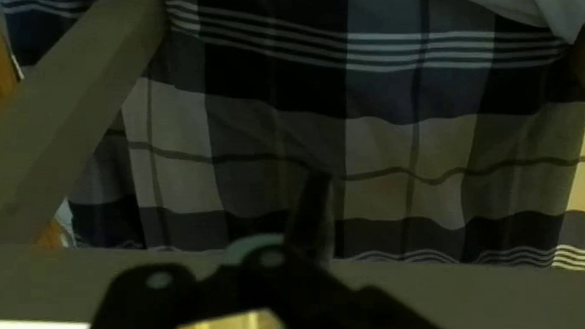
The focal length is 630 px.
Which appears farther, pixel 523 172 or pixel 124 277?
pixel 523 172

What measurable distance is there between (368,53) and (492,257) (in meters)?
0.37

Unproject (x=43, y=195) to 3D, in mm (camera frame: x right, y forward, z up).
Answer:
(-152, 417, -18)

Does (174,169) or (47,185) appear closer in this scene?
(47,185)

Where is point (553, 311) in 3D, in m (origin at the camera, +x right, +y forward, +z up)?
(0.130, 0.303, -0.073)

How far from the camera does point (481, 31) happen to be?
61.5cm

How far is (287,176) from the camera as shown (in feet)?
2.38

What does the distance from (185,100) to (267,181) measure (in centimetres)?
12.8

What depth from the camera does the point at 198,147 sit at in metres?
0.72

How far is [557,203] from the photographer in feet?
2.52

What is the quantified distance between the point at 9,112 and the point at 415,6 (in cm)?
35.4

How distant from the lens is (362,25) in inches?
23.57

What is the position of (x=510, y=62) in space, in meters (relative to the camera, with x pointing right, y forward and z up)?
(0.231, 0.642, 0.109)

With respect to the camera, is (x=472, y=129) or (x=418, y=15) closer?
(x=418, y=15)

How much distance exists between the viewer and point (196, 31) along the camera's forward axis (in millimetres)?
658

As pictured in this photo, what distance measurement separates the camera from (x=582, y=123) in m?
0.71

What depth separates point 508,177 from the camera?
752 mm

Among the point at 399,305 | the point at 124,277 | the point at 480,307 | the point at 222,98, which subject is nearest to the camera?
the point at 399,305

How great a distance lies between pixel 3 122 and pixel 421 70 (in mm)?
375

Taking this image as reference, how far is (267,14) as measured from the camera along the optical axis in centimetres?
61.5

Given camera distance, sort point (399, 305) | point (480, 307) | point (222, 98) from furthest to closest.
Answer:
point (222, 98) > point (480, 307) > point (399, 305)

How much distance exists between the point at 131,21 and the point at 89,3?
0.12 metres

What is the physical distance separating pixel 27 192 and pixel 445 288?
251mm
